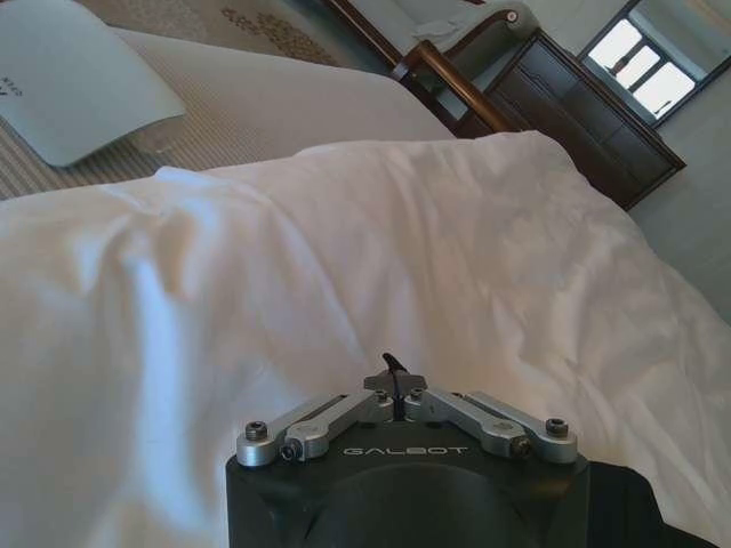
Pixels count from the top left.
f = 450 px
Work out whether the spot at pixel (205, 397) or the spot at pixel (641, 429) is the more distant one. The spot at pixel (641, 429)
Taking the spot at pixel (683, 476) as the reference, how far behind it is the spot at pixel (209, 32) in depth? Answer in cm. 150.5cm
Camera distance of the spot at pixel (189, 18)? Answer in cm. 185.8cm
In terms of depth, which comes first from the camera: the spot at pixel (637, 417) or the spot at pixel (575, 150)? The spot at pixel (637, 417)
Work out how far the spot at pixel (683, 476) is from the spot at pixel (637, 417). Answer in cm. 5.8cm
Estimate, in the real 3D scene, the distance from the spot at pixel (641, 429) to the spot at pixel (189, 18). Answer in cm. 214.2cm
